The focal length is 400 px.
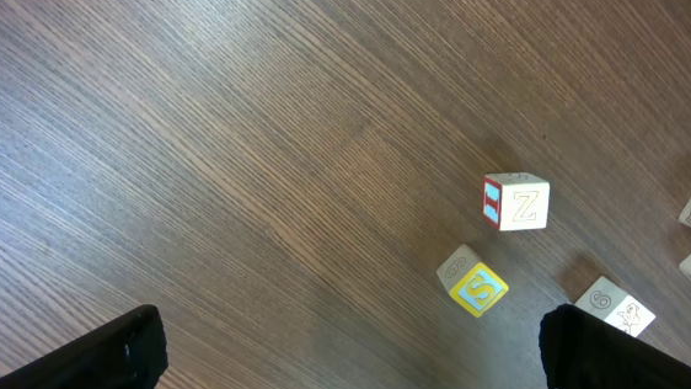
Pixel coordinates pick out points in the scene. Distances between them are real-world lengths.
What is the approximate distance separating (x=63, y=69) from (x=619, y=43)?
0.344 metres

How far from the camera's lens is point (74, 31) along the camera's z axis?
23.2 cm

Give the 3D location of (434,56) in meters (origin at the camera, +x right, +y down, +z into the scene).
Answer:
(0.056, -0.086, 0.244)

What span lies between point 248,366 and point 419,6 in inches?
10.67

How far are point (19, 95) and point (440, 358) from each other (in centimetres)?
32.8

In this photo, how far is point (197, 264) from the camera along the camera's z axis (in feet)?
0.894

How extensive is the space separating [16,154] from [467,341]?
1.072 ft

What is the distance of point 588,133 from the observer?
0.857 feet

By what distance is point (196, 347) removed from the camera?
28.9cm

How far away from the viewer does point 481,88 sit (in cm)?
25.1

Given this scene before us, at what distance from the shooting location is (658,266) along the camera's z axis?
11.41 inches

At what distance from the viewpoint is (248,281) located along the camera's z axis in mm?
277

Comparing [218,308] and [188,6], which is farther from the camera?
[218,308]

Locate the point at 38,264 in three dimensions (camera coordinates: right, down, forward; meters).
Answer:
(-0.201, 0.045, 0.267)

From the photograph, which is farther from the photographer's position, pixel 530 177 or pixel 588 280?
pixel 588 280

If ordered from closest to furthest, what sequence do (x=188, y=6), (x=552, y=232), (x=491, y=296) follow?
(x=188, y=6) → (x=491, y=296) → (x=552, y=232)

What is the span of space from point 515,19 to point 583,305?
20.5cm

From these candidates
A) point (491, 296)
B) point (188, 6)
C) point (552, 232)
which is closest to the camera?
point (188, 6)

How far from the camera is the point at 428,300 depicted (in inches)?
11.34

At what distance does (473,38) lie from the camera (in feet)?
0.796

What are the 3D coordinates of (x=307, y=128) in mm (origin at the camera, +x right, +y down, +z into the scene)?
(-23, -42, 253)

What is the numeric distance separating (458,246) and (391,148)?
85mm
